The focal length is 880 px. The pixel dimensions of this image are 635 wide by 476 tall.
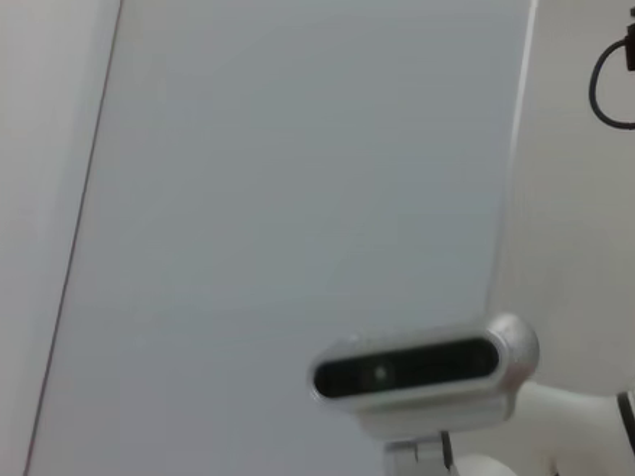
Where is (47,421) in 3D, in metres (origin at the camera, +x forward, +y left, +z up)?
(0.799, 0.247, -0.168)

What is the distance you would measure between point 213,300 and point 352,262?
0.130 meters

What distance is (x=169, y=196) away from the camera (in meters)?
0.811

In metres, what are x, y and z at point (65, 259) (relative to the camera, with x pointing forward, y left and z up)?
(0.817, 0.234, -0.020)

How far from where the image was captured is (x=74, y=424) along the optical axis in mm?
795

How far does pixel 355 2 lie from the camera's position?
803 mm

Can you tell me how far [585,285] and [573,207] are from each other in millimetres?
181

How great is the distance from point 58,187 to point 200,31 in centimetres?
19.6

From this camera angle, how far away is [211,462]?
0.770 meters

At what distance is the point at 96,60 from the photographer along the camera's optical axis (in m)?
0.823

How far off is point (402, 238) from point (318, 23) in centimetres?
21.1

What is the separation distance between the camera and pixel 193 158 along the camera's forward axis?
812 mm

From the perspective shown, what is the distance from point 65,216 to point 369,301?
28.9 cm

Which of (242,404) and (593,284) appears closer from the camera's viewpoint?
(242,404)

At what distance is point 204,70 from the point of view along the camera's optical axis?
822 millimetres

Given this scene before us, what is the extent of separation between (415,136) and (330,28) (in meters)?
0.128

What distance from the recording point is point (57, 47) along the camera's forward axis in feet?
2.476

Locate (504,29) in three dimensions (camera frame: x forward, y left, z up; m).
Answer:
(0.777, -0.161, 0.180)

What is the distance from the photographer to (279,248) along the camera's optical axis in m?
0.786

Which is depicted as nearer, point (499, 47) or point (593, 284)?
point (499, 47)

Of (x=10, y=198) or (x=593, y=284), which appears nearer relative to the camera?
(x=10, y=198)
